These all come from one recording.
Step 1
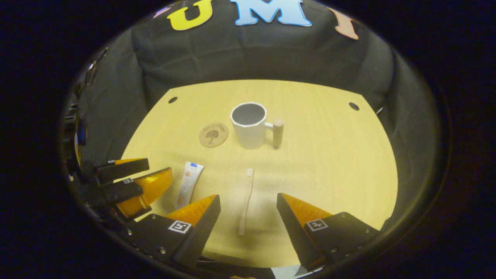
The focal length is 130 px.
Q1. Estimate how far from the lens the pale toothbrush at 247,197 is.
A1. It's 24.3 centimetres away.

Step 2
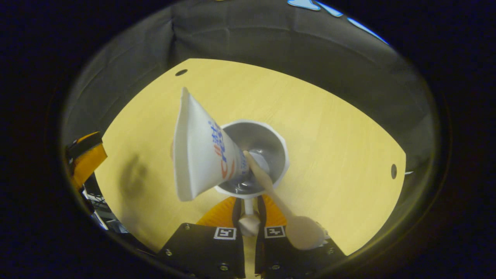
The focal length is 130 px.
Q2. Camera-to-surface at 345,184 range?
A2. It's roughly 16.7 centimetres from the lens.

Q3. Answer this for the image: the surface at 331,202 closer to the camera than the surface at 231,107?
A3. yes

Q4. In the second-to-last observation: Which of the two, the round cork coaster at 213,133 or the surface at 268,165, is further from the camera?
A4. My answer is the round cork coaster at 213,133.

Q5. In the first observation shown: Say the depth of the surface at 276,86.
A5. Depth: 46.5 centimetres.

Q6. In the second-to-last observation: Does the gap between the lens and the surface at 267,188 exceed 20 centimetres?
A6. yes

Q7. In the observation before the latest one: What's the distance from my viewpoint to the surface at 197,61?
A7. Roughly 54.9 centimetres.

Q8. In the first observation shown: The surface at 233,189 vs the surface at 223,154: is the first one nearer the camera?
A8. yes

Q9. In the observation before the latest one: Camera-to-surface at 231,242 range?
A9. Roughly 19.2 centimetres from the viewpoint.

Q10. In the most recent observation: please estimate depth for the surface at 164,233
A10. It's about 14.4 centimetres away.

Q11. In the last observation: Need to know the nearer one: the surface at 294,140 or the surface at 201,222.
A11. The surface at 201,222, I think.

